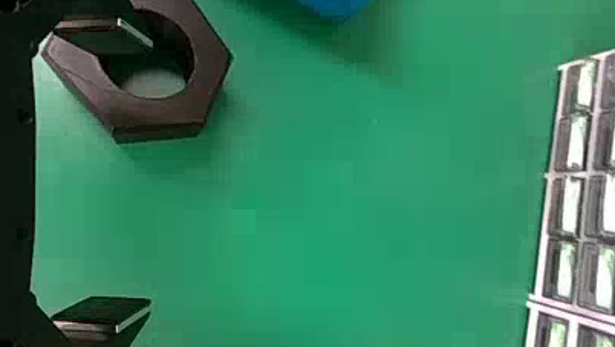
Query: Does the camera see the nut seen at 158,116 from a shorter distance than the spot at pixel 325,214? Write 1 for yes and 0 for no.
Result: 1
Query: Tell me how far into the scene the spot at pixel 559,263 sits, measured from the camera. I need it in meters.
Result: 0.391 meters
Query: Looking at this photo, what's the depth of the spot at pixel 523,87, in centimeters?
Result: 42.5 centimeters
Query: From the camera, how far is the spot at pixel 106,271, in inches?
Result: 8.4 inches
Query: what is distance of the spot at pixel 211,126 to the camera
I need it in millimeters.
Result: 248 millimeters
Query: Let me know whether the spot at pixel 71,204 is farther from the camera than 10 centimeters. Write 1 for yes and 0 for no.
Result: 1
